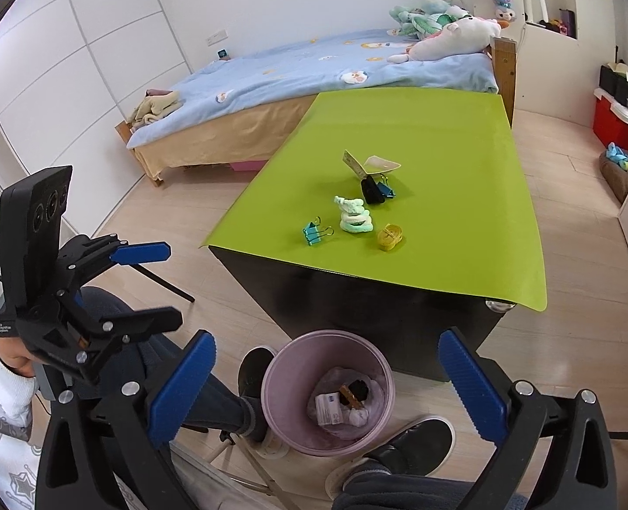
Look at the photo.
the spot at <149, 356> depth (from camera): 0.268 m
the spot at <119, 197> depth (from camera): 1.687 m
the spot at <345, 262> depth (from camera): 0.289 m
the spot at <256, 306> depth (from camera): 0.770 m
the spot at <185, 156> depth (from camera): 1.193 m
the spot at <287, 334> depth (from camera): 0.619 m
